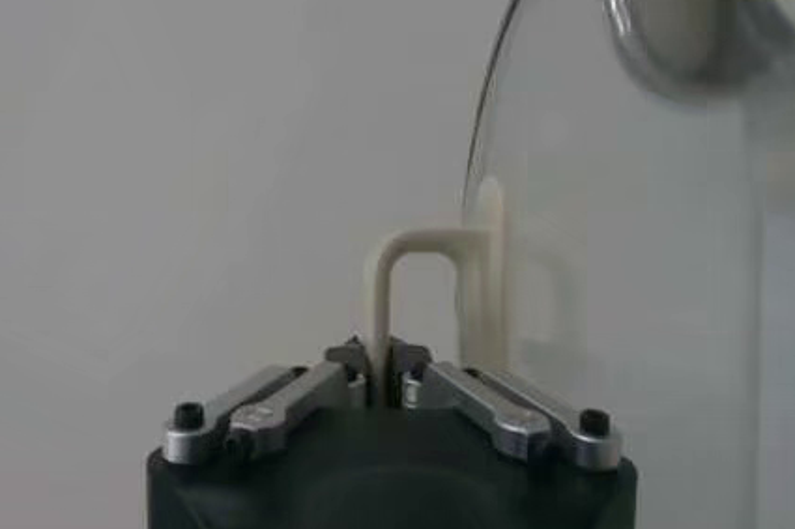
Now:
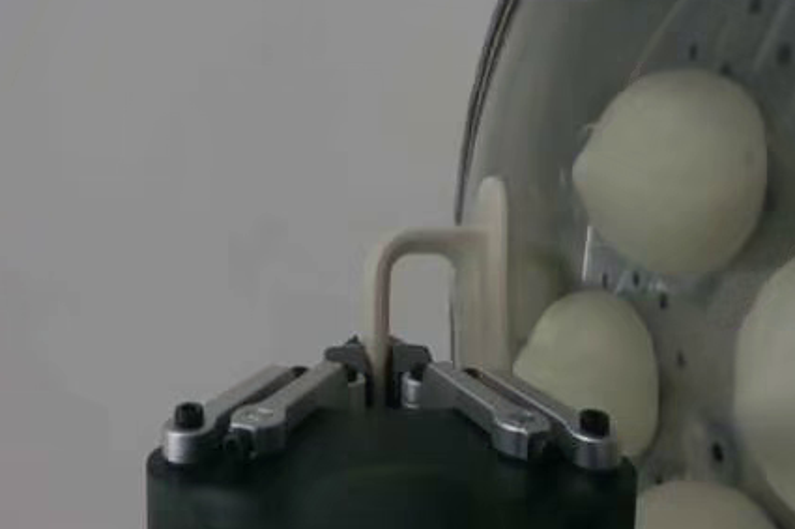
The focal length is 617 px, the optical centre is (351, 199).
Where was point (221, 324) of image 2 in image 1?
[343, 23]
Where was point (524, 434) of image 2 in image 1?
on the gripper
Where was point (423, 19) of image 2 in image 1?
out of view
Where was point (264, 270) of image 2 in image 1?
out of view
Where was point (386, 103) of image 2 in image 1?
out of view
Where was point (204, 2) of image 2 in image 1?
out of view
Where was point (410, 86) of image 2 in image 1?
out of view
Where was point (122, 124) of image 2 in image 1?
out of view
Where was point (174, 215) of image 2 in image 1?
out of view
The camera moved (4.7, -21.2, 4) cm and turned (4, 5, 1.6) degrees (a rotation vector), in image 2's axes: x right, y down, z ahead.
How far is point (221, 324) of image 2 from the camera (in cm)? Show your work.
Same point in image 1: (343, 23)
Lens distortion: small
Without the rotation = (343, 23) rotated by (-4, -5, -1.6) degrees = (285, 69)
Disparity in y = 69 - 324 = -255 px
Pixels from centre = 69 - 199 = -130 px
Depth = (focal length × move down - pixels from centre × move ahead) / disparity = (617 × (-21.2) - (-130) × 4) / (-255) = (-13080.4 - (-520)) / (-255) = -12560.4 / (-255) = 49.3 cm
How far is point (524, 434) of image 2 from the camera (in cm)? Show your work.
Same point in image 1: it moves with the camera, so can't triangulate
Estimated depth ≈ 14.8 cm
